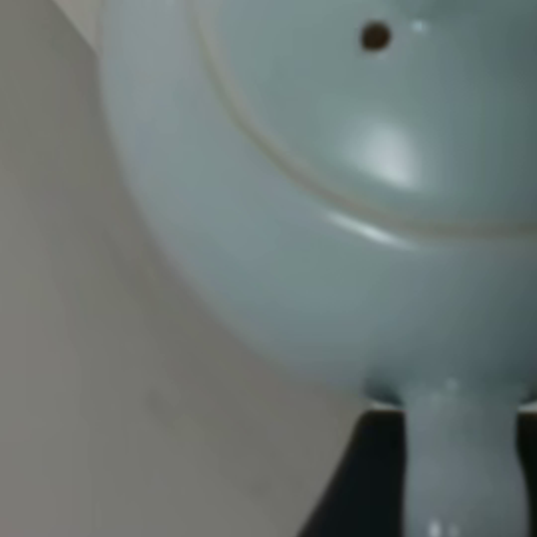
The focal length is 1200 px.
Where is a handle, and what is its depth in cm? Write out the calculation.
Position in the image: (490, 494)
Edges: (404, 508), (528, 508)
Size in the image = 528 - 404 = 124 px
True size ≈ 1.0 cm
Depth = focal length * true size / size in the image = 1200 * 1.0 / 124 = 9.7 cm
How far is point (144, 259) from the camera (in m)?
0.389
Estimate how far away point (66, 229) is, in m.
0.383
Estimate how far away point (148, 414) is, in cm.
37.3
